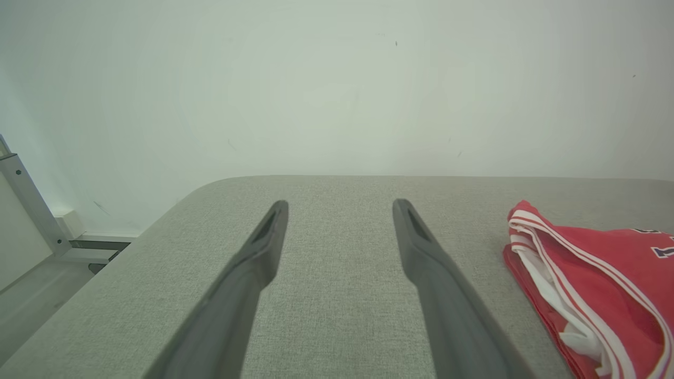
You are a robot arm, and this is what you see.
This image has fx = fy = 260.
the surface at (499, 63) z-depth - 55 cm.
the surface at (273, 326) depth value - 22 cm.
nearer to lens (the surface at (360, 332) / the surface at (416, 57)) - The surface at (360, 332).
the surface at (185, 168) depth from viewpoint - 70 cm.
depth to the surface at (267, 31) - 55 cm.
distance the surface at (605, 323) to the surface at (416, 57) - 56 cm.
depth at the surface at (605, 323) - 19 cm.
